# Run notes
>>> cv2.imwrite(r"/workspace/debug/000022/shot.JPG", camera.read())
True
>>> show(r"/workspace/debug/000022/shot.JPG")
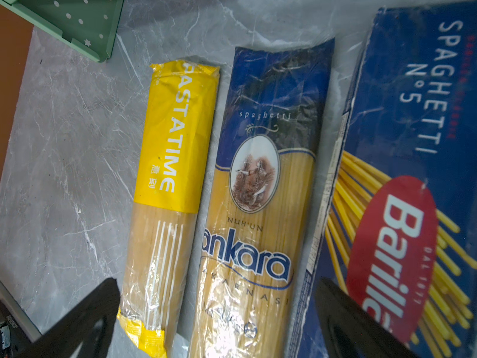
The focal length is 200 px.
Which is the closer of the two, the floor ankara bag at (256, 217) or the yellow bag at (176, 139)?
The floor ankara bag
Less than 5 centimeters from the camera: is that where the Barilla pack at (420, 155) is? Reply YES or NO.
NO
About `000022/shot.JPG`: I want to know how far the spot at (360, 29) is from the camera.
16.3 centimeters
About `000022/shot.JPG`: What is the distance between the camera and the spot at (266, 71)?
16.1 centimeters
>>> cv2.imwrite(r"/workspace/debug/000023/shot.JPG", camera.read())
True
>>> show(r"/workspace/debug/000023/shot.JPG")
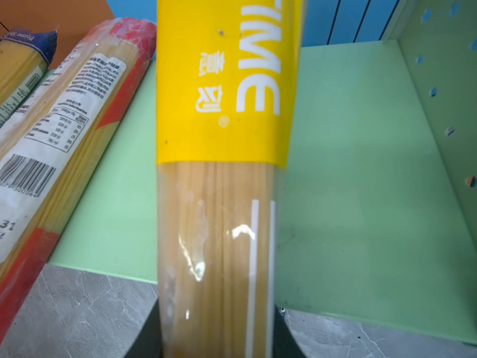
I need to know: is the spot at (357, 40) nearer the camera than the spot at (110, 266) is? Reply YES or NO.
NO
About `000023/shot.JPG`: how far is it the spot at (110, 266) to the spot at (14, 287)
5.2 centimeters
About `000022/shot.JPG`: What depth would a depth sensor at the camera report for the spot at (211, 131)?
20.8 centimeters
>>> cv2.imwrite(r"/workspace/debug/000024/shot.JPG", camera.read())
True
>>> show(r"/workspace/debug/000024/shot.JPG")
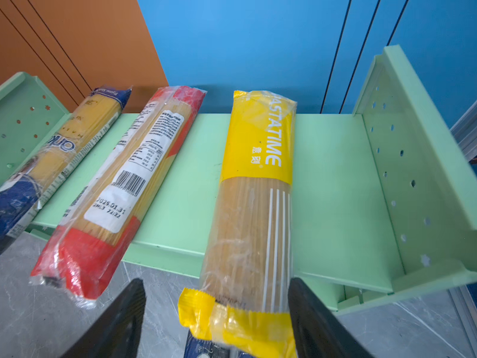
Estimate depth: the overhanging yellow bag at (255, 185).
18.9 centimeters
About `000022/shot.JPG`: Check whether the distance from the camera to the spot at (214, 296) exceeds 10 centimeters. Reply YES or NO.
YES
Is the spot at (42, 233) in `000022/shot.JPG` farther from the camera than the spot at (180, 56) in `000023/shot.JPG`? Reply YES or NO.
YES
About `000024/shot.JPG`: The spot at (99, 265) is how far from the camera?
16.9 centimeters
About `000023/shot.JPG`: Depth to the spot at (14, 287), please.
10.7 centimeters
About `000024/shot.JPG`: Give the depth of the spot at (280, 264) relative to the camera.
15.3 centimeters
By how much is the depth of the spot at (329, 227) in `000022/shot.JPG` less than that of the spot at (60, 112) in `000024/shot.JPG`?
21.9 centimeters
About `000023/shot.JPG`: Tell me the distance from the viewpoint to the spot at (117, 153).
15.8 centimeters
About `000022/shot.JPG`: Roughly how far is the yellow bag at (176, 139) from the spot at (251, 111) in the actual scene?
7.8 centimeters
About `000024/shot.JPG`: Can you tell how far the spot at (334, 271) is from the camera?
17.9 centimeters
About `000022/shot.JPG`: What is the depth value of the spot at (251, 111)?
16.1 centimeters
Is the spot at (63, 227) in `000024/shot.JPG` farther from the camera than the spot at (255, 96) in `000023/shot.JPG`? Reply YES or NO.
YES
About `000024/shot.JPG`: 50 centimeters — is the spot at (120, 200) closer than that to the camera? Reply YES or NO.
YES
